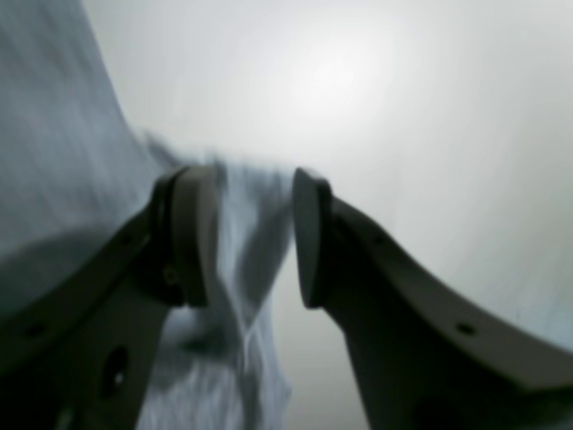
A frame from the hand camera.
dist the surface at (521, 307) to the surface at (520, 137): 181 mm
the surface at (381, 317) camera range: 73 mm
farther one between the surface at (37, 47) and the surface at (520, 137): the surface at (520, 137)
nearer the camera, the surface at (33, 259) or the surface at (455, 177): the surface at (33, 259)
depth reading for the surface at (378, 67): 251 mm
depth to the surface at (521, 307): 378 mm
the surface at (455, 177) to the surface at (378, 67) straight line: 125 mm
